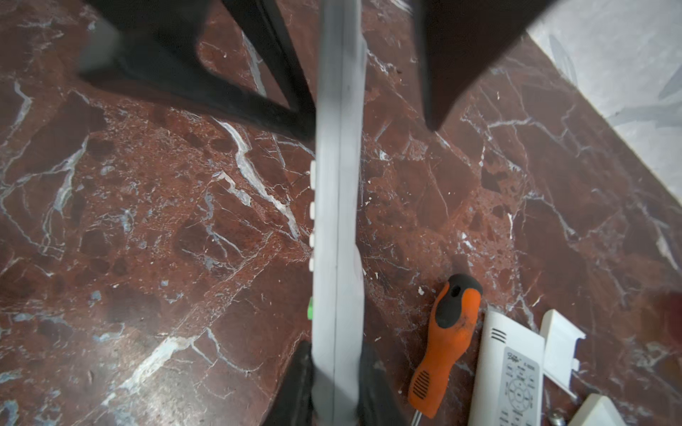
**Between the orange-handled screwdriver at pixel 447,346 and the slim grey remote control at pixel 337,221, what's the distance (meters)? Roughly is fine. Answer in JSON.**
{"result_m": 0.16}

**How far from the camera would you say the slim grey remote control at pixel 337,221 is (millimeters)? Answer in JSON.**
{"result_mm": 70}

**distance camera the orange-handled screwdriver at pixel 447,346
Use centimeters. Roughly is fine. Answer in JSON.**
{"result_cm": 18}

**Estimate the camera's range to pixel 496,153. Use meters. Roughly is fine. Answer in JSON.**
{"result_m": 0.28}

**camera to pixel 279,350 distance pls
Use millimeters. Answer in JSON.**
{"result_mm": 168}

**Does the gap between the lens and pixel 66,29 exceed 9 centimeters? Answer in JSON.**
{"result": true}

